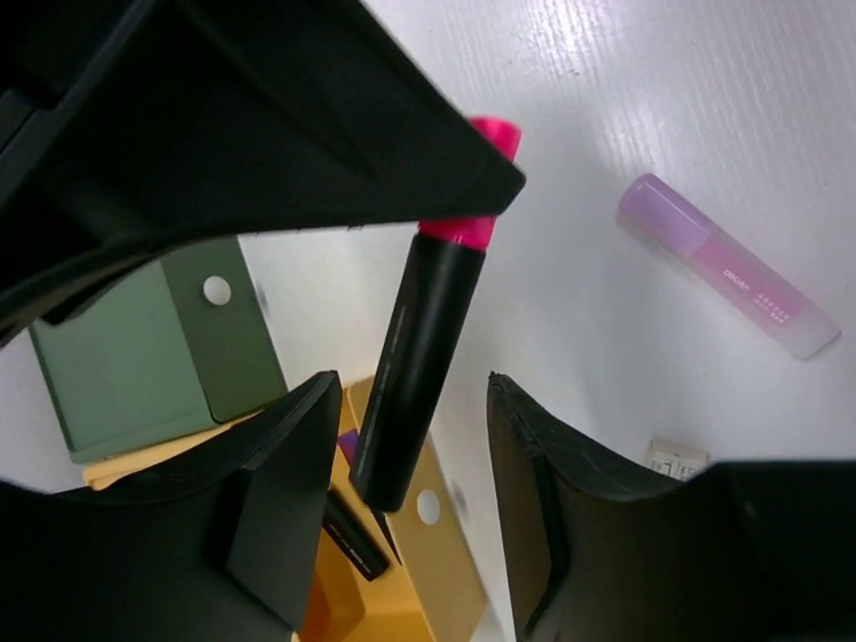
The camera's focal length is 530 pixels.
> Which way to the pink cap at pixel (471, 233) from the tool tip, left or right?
right
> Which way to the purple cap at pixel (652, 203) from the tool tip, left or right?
right
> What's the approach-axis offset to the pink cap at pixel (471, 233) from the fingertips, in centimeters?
roughly 1.8 cm
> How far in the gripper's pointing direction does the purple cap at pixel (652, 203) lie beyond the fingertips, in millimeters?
roughly 133 mm
